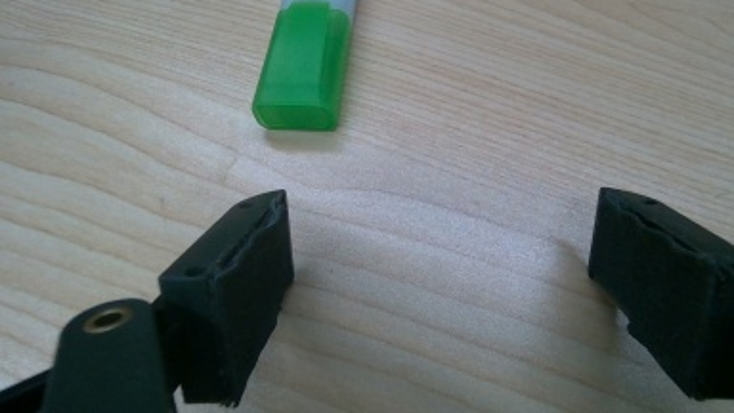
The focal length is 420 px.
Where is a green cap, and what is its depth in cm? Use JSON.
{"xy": [312, 60], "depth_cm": 12.2}
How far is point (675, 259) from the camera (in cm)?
6.7
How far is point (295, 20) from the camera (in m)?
0.130
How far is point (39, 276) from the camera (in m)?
0.106
